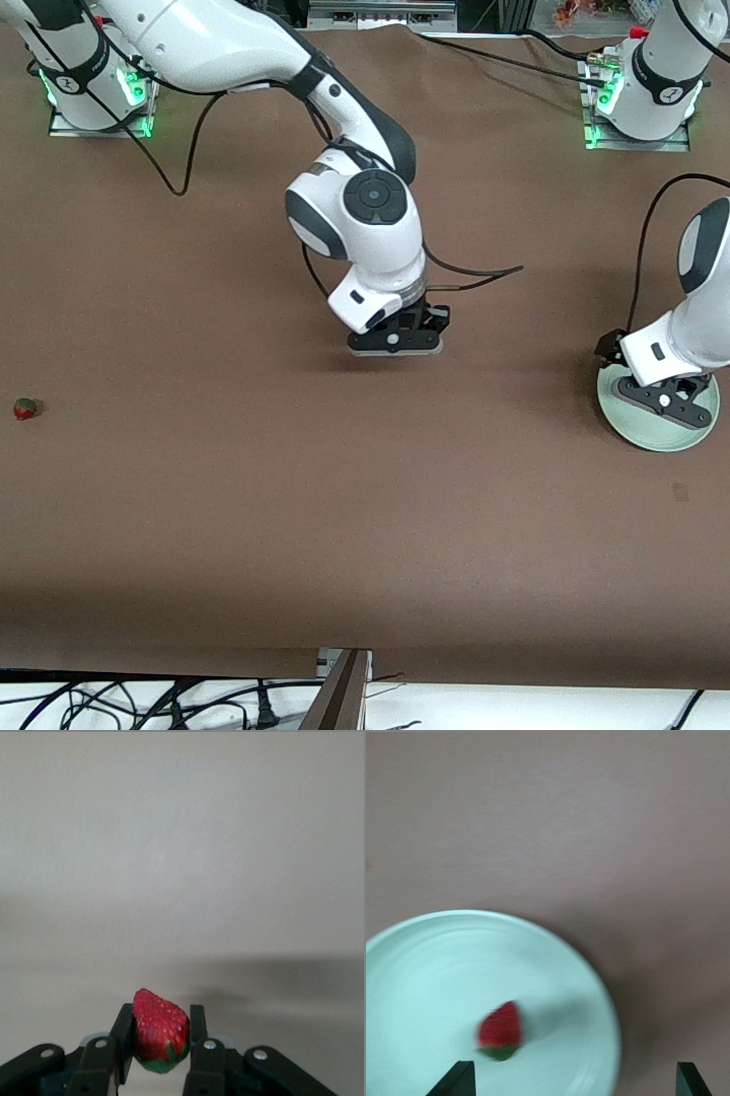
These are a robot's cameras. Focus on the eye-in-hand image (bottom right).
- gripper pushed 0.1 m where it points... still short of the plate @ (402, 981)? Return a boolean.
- false
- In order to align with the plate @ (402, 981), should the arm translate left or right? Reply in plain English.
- In this image, the plate @ (402, 981) sits on the gripper's left.
